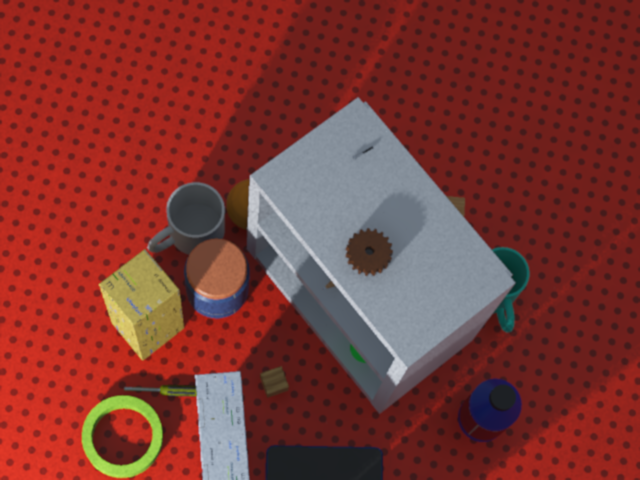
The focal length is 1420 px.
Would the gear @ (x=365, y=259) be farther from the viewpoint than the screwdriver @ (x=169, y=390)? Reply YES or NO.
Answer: NO
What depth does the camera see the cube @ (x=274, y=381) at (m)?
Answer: That's 1.79 meters.
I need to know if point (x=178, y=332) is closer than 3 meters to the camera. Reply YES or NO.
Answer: YES
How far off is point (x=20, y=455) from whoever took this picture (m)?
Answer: Depth: 1.78 meters.
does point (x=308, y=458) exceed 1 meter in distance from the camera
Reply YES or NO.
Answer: YES
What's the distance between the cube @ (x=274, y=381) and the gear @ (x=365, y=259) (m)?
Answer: Straight line: 0.30 meters.
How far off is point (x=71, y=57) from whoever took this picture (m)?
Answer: Estimated at 1.93 meters.
